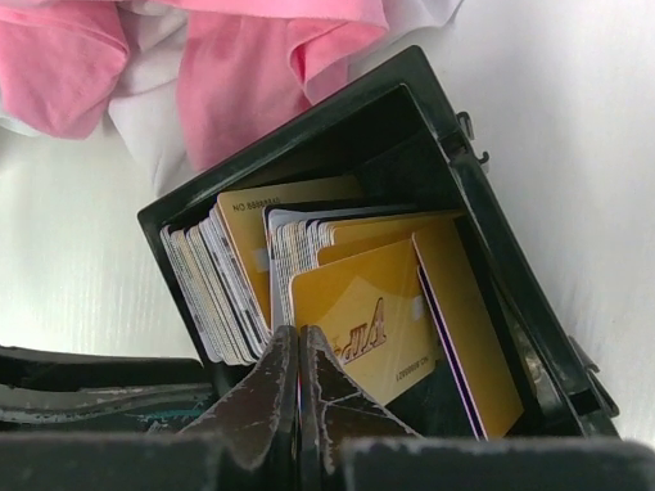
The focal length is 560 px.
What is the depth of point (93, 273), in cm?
31.6
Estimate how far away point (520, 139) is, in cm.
24.0
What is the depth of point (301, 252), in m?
0.186
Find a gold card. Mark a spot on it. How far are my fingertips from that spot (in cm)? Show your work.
Where the fingertips would meet: pixel (298, 335), depth ≈ 15.0 cm
Gold card: pixel (357, 297), depth ≈ 18.4 cm
Ahead = object depth − fingertip depth = 18.4 − 15.0 = 3.4 cm
Right of the fingertips ≈ 1.9 cm
Down from the fingertips ≈ -0.9 cm
Total distance = √(ahead² + right² + down²) = √(3.4² + 1.9² + (-0.9)²) = 4.0 cm
